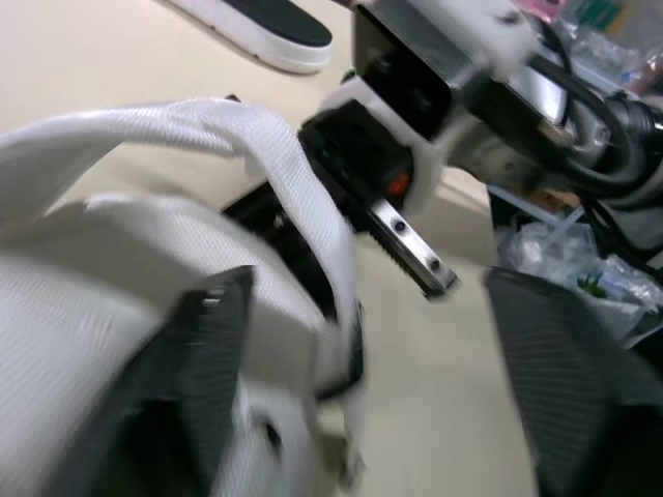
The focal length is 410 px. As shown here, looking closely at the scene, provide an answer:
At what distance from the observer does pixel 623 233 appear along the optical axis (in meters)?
0.262

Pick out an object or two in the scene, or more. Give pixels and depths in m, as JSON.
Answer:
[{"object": "strap", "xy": [300, 177], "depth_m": 0.106}]

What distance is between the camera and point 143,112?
0.089 metres

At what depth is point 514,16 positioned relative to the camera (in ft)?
0.363

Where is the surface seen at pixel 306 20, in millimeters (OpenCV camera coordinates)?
(-23, -196, 347)

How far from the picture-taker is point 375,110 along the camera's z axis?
16.3 centimetres

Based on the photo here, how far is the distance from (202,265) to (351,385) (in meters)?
0.053

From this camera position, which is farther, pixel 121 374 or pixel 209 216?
pixel 209 216

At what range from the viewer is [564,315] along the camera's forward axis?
74 millimetres

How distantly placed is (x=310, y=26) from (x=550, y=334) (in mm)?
343

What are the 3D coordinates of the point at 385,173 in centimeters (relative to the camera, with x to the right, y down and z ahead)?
(2.0, -2.8, 15.2)

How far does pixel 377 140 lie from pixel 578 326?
0.341 ft

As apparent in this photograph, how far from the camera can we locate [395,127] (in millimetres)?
161

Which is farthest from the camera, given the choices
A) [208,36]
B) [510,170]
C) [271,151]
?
[208,36]

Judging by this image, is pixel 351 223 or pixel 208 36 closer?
pixel 351 223

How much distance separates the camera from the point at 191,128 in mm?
88

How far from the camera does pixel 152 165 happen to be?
0.667 ft
